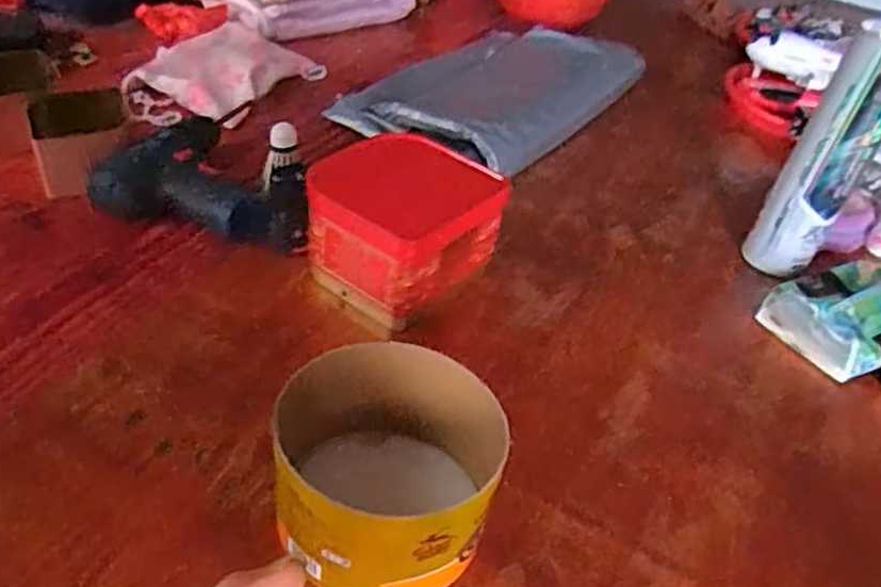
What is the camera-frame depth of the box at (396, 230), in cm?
65.8
